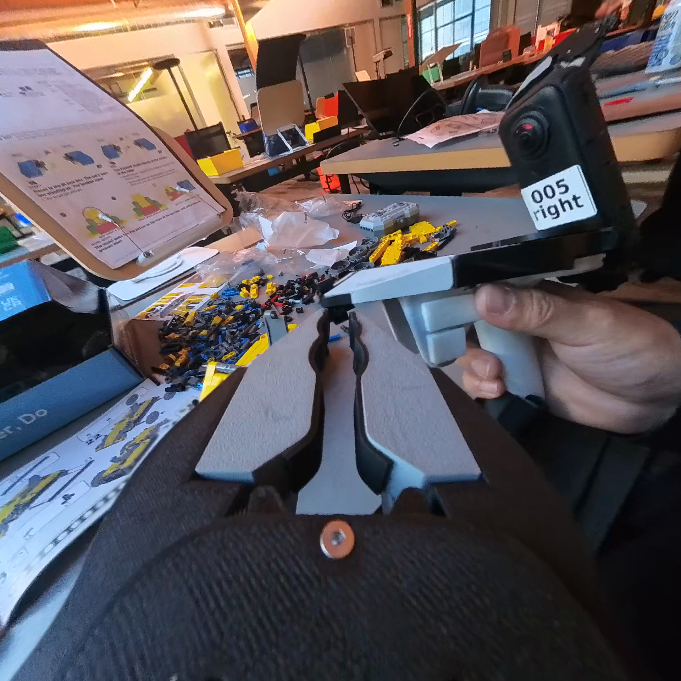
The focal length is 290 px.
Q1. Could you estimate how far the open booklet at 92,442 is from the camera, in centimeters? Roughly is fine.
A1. 28

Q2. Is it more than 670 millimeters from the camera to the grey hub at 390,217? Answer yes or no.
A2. no

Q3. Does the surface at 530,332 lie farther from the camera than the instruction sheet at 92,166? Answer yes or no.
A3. no

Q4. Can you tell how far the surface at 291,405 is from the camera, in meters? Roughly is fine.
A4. 0.08

